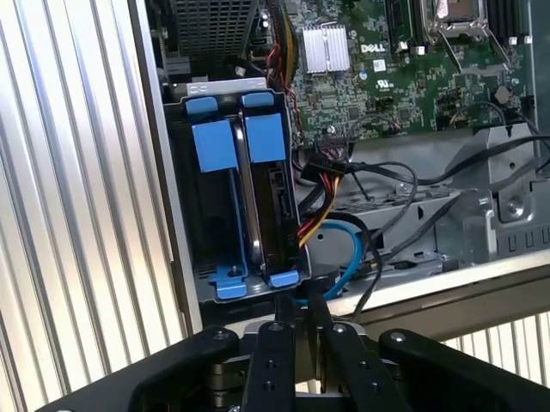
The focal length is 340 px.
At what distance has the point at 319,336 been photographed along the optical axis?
0.394 ft

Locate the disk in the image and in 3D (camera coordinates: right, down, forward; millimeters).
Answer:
[267,202], at (-5, -5, 199)

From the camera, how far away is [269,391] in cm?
7.8

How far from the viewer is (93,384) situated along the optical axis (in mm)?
83

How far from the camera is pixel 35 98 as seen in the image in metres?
0.309

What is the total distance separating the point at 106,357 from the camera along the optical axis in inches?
13.23

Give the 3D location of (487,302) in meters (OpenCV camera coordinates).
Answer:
(0.135, 0.059, 0.214)

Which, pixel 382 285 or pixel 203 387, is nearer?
pixel 203 387

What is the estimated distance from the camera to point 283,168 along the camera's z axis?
19.9 cm

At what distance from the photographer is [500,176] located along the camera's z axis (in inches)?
11.59

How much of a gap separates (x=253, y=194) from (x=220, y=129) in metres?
0.041

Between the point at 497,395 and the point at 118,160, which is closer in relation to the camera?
the point at 497,395

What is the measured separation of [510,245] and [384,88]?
19.1 cm

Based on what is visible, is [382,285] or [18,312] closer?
[382,285]

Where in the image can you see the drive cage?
(230, 193)

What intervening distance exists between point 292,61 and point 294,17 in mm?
94

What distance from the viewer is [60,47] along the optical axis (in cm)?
31.0

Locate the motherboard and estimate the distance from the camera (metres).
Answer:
(412, 60), 0.354 metres

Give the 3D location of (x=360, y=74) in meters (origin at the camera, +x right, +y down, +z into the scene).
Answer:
(0.085, -0.136, 0.339)

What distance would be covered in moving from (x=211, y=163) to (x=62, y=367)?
0.288 metres
